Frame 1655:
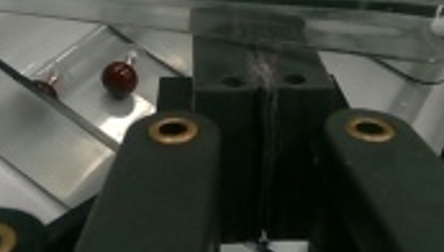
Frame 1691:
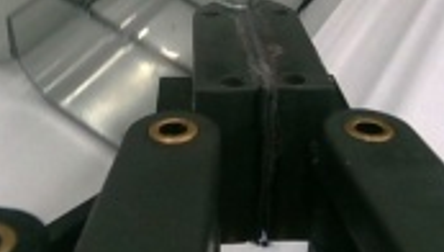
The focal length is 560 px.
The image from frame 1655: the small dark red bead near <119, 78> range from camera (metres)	0.170
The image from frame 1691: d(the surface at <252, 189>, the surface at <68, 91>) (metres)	0.083
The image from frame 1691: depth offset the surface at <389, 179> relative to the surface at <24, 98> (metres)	-0.082
